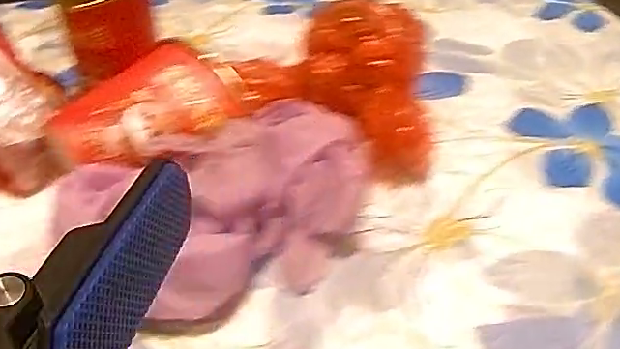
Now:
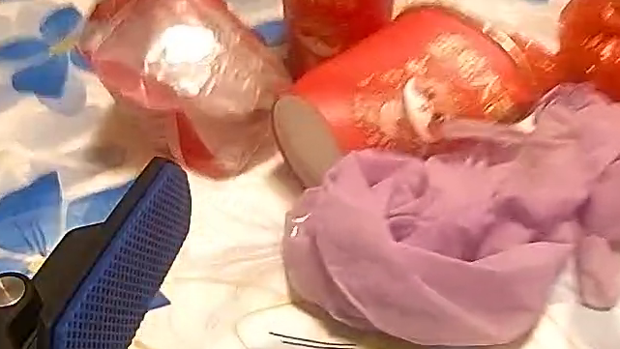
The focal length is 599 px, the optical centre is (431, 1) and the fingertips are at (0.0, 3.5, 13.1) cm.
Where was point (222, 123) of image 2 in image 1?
[16, 152]
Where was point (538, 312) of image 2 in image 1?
[234, 293]
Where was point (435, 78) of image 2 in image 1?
[158, 102]
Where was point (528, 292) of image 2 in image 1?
[210, 275]
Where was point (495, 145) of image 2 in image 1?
[185, 155]
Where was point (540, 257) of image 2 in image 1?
[215, 246]
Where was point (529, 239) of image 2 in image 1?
[214, 231]
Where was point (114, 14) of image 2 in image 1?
out of view
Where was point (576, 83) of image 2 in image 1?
[300, 96]
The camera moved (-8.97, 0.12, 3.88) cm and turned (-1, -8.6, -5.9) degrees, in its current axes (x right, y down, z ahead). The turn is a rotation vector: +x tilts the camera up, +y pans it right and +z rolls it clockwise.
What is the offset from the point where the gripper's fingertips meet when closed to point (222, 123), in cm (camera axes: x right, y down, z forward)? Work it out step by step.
In image 1: (16, 152)
Lens distortion: too large to triangulate
Depth by eye ≈ 22.2 cm
Right of the camera ≈ -8.2 cm
Down from the camera ≈ 4.8 cm
From the fingertips = (right, down, depth) - fingertips = (-8.2, 4.8, 22.2) - (0.0, 3.5, 13.1) = (-8.2, 1.3, 9.1) cm
Would closing now pinch that exact spot? no
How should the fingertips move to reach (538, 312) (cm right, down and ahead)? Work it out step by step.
In image 1: (234, 293)
Lens distortion: too large to triangulate
Depth by eye ≈ 16.5 cm
Right of the camera ≈ 3.3 cm
Down from the camera ≈ 9.6 cm
From the fingertips = (right, down, depth) - fingertips = (3.3, 9.6, 16.5) - (0.0, 3.5, 13.1) = (3.3, 6.1, 3.4) cm
Would closing now pinch that exact spot? no
